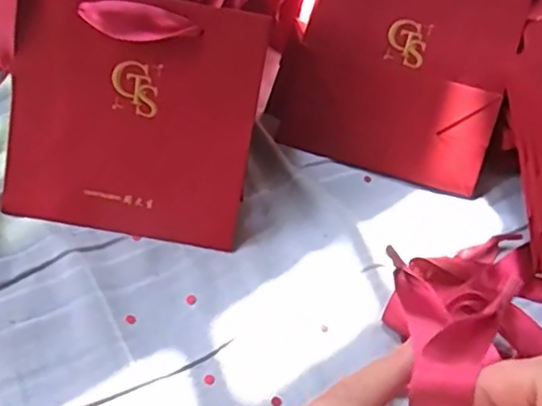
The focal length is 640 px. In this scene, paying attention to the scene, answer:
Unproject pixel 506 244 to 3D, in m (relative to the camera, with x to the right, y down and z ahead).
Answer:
(0.152, 0.027, 0.416)

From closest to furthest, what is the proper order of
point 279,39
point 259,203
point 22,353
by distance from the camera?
point 22,353 < point 259,203 < point 279,39

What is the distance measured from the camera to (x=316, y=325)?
1.194 ft

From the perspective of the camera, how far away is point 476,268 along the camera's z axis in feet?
1.32

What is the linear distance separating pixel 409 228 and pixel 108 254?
19.3cm

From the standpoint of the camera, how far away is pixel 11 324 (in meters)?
0.34

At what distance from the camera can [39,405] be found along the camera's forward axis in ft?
1.02

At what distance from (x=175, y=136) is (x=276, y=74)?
0.12 meters

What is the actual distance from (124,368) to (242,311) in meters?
0.07

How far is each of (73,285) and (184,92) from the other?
0.13 metres

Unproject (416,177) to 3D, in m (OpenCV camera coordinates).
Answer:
(0.100, -0.018, 0.442)

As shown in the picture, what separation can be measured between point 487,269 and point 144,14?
25.6 centimetres

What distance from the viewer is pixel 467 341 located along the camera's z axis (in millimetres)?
230

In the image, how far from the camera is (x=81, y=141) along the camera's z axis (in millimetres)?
372

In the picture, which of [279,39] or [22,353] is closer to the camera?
[22,353]

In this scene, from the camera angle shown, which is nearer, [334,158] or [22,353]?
[22,353]

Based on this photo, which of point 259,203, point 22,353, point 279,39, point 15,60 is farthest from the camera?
point 279,39

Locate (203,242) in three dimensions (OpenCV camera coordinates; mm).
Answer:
(-41, 24, 381)

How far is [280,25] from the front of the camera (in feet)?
1.48

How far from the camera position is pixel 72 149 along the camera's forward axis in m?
0.37

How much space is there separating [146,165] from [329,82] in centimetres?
14.7

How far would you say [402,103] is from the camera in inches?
17.37

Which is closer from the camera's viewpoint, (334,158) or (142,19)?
(142,19)
